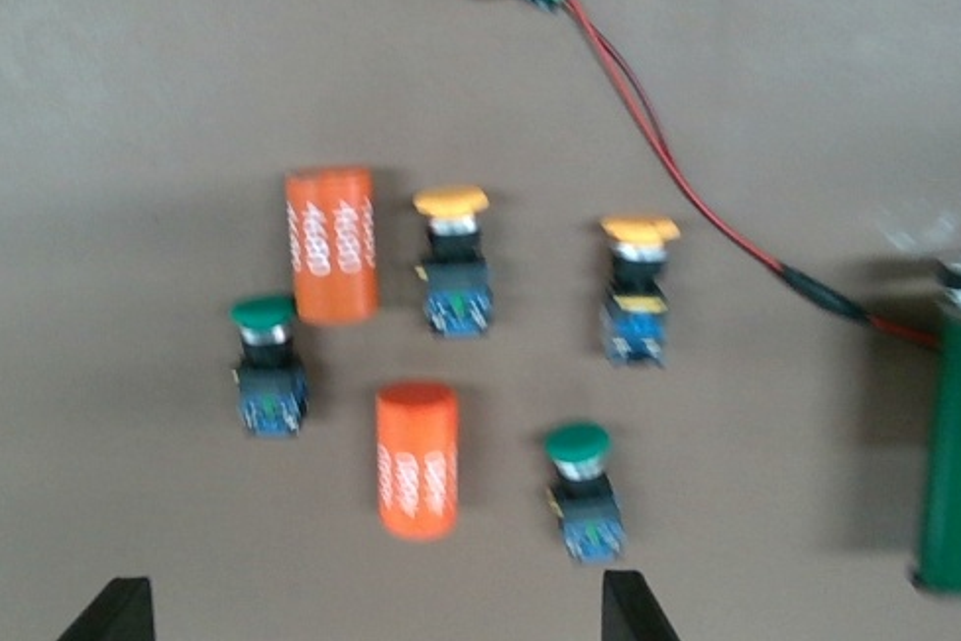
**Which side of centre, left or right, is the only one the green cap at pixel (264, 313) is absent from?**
right

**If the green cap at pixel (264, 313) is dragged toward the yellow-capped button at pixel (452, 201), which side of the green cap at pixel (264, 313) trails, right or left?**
left

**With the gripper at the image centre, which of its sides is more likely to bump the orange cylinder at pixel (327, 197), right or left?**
left

